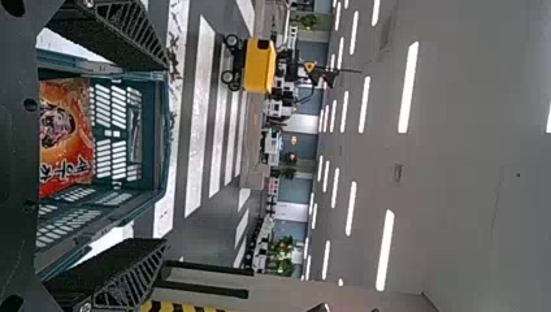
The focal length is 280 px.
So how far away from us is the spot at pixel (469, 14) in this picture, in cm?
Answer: I'd estimate 275.0 centimetres.
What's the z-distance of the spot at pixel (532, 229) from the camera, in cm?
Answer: Roughly 178.7 centimetres from the viewpoint.
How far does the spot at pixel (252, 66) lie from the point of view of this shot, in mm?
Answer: 4087 millimetres from the camera.
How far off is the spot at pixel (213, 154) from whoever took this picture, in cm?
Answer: About 411.9 centimetres from the camera.
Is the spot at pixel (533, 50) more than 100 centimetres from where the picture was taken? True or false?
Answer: true
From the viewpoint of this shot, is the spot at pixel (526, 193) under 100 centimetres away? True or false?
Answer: false
